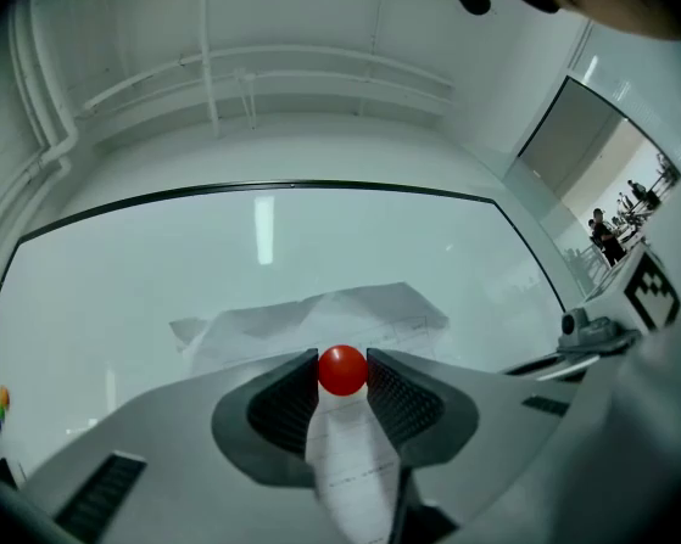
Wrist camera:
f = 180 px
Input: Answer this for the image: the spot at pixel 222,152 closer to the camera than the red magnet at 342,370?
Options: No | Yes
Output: No
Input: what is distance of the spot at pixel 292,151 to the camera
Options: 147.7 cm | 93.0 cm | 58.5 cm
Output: 93.0 cm
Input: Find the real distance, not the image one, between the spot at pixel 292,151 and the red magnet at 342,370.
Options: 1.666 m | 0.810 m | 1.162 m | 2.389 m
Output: 1.162 m
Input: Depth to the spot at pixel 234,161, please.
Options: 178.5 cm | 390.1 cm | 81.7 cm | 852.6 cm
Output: 81.7 cm
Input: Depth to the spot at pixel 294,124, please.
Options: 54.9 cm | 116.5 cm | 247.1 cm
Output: 116.5 cm
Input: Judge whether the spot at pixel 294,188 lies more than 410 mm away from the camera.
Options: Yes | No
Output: No
